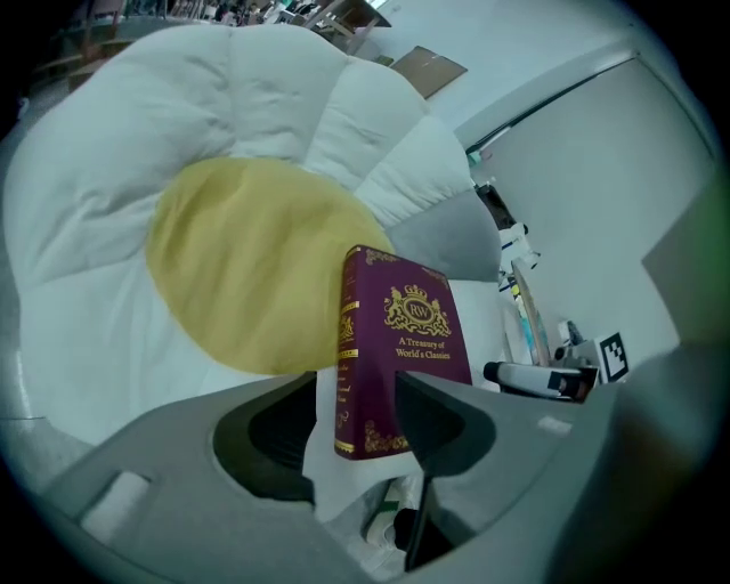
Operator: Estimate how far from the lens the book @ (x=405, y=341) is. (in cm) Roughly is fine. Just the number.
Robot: 17
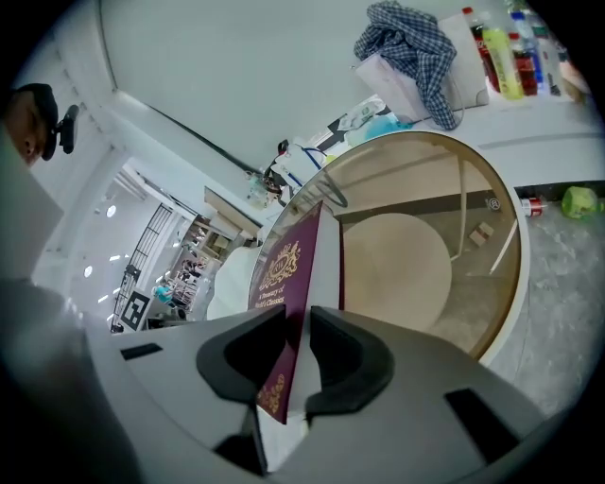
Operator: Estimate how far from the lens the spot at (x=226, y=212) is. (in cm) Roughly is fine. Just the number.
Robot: 184
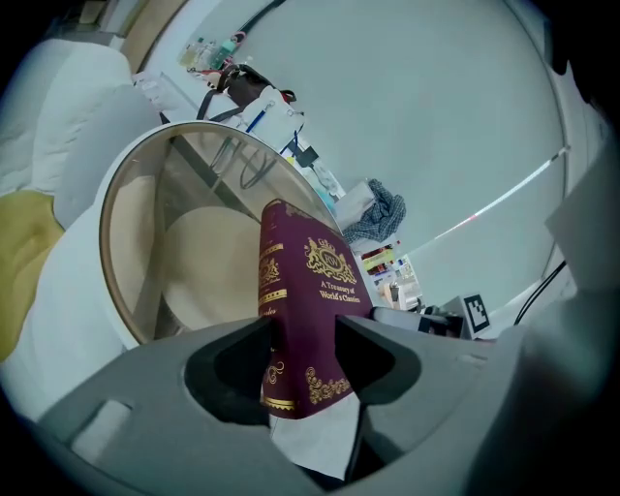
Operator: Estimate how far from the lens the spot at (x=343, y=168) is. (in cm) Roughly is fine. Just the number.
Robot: 72
